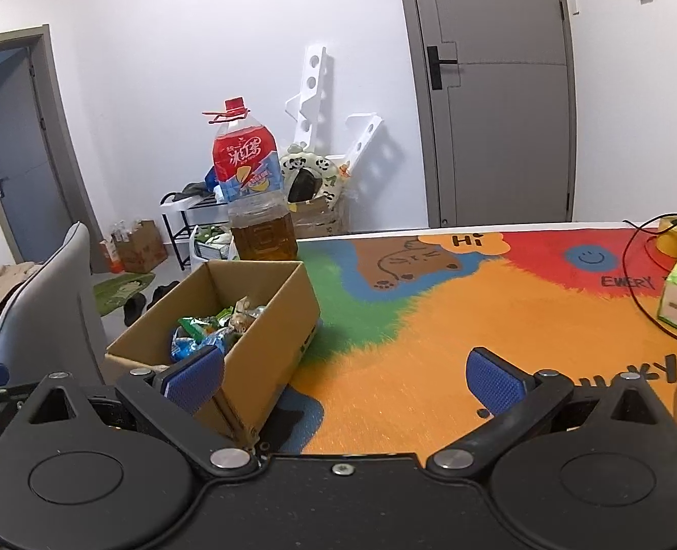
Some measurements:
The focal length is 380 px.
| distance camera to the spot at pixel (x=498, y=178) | 1.90 m. |
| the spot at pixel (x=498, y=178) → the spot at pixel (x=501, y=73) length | 0.58 m. |
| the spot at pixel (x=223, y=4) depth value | 1.67 m. |
